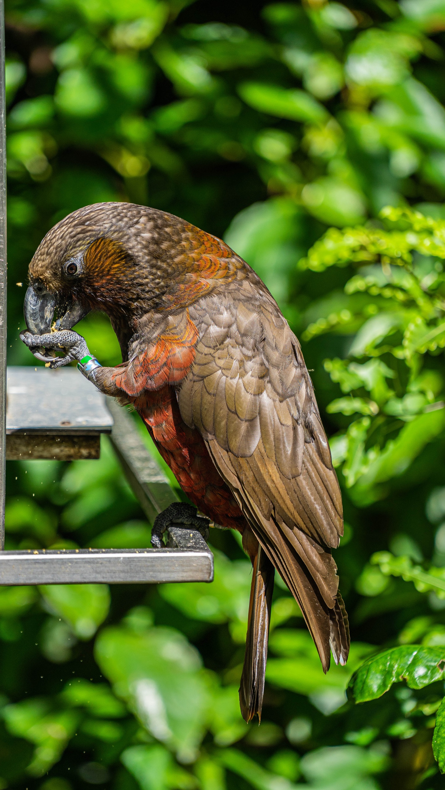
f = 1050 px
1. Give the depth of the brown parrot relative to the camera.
0.761 m
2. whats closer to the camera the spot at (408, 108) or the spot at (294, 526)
The spot at (294, 526)
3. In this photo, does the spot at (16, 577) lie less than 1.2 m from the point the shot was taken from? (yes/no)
Yes
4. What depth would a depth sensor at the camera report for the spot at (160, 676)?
1.000 m
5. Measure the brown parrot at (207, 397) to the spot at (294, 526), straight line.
0.113 m
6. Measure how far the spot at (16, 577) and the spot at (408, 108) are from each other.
0.657 m
